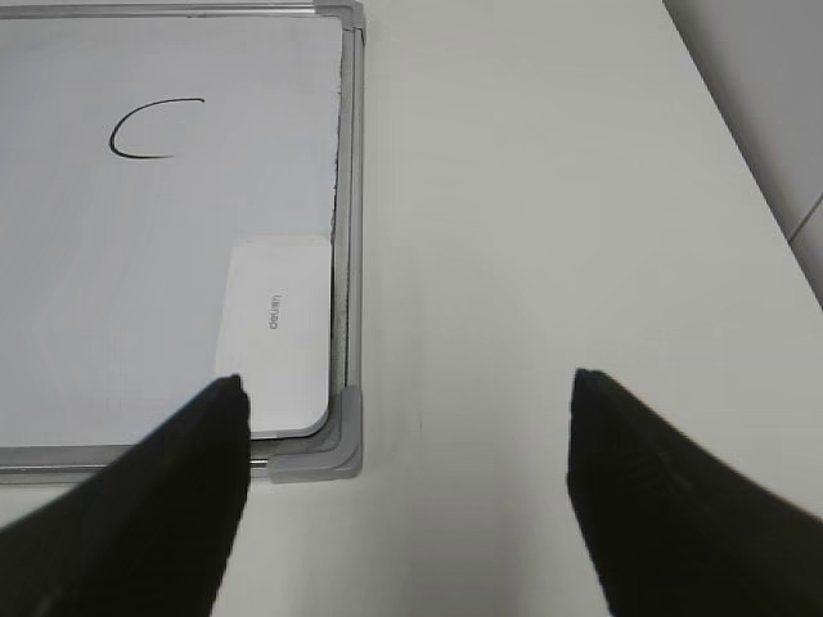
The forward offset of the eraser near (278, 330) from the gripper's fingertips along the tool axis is 0.218 meters.
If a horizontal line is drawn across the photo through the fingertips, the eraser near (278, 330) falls above it.
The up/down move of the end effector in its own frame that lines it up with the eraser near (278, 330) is 0.099 meters down.
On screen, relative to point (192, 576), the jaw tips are higher.
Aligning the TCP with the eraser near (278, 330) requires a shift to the left.
